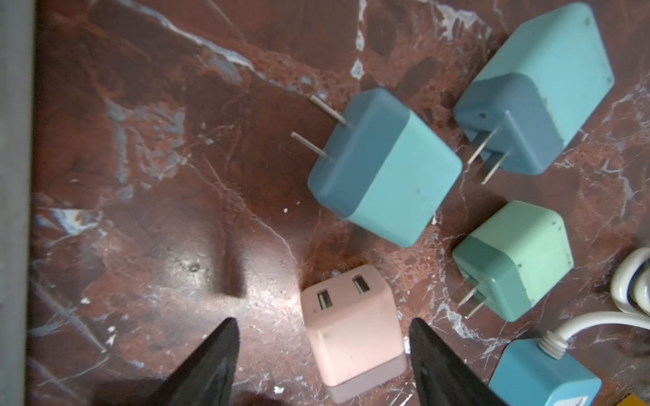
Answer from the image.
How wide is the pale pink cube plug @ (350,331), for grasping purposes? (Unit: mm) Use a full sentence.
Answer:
From the image, the width of the pale pink cube plug @ (350,331) is estimated at 40 mm.
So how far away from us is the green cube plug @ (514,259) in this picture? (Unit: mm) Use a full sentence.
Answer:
The range from the camera to the green cube plug @ (514,259) is 106 mm.
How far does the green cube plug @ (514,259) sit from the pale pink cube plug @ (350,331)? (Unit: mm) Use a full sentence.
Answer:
Measured point to point, the pale pink cube plug @ (350,331) and the green cube plug @ (514,259) are 82 mm apart.
